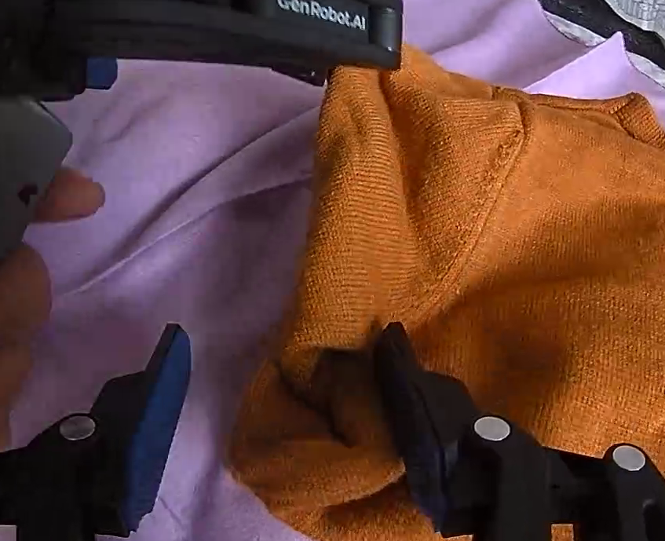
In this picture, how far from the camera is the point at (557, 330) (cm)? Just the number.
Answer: 12.4
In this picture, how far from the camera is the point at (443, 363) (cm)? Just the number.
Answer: 13.3
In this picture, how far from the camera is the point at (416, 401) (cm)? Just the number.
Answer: 9.2
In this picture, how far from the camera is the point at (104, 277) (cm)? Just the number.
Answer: 15.9
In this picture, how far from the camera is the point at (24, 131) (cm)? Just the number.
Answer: 8.7
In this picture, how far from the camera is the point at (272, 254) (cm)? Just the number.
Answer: 18.7
